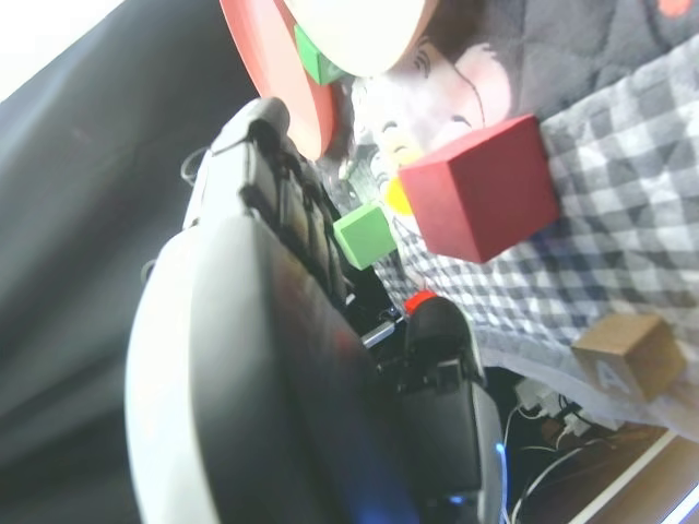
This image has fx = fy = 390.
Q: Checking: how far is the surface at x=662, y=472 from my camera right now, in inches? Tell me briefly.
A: The surface at x=662, y=472 has a depth from the camera of 17.8 inches.
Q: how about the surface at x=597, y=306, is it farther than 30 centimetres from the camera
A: no
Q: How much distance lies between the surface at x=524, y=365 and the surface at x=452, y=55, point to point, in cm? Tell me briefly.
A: Straight-line distance, the surface at x=524, y=365 to the surface at x=452, y=55: 20.3 centimetres.
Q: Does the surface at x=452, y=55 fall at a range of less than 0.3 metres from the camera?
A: yes
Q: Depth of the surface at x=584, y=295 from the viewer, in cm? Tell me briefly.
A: The camera sees the surface at x=584, y=295 at a depth of 17.8 centimetres.
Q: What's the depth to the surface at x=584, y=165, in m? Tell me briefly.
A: The surface at x=584, y=165 is at a depth of 0.137 metres.
